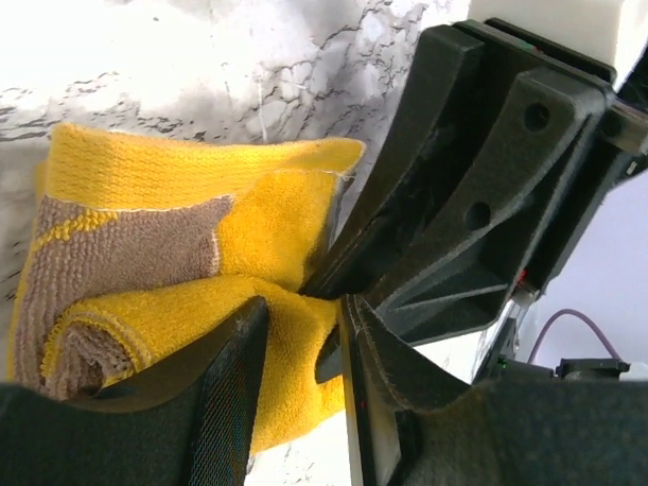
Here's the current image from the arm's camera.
How far do the fingertips need to slide left or right to match up with the yellow towel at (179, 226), in m? -> 0.031 m left.
